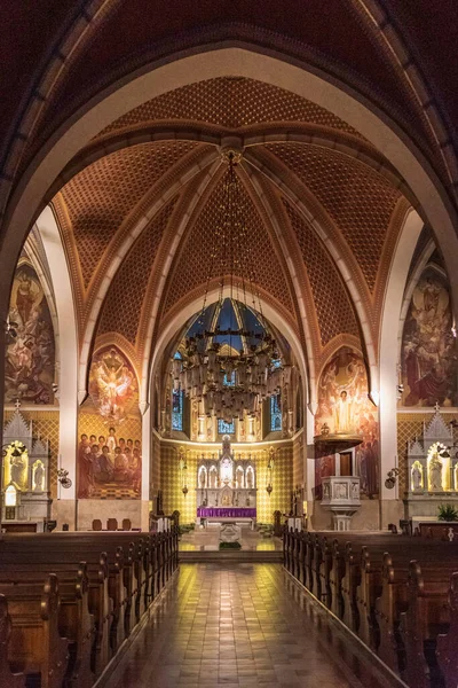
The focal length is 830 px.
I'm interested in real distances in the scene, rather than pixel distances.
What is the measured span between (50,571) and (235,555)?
53.1 feet

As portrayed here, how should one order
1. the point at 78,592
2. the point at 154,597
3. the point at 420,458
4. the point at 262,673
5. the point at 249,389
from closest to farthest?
the point at 78,592 → the point at 262,673 → the point at 154,597 → the point at 249,389 → the point at 420,458

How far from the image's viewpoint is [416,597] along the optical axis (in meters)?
6.14

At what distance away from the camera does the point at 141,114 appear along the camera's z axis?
18.2 m

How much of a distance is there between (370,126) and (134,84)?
4.42 meters

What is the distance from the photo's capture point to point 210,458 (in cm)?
3488

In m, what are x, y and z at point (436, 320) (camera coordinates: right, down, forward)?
(6.06, -0.68, 24.09)

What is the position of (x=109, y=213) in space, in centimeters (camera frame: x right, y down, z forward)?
(-326, -354, 2250)

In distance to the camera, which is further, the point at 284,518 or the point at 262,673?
the point at 284,518

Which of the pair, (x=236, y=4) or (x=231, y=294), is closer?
(x=236, y=4)

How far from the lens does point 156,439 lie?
28.9m

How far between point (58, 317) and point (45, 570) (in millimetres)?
17671

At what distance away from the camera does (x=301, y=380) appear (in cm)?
2862

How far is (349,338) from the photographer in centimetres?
2548

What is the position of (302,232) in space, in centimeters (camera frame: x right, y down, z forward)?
(220, -333, 2464)

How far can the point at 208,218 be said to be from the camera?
2483 centimetres

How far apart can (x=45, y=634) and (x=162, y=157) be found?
17496 mm

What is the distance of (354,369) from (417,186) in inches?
420

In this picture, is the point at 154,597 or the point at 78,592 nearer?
the point at 78,592

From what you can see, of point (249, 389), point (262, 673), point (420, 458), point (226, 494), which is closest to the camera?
point (262, 673)

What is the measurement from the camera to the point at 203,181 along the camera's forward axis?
23172 mm

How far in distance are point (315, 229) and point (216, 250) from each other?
12.9ft

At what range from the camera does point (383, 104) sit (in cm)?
1493
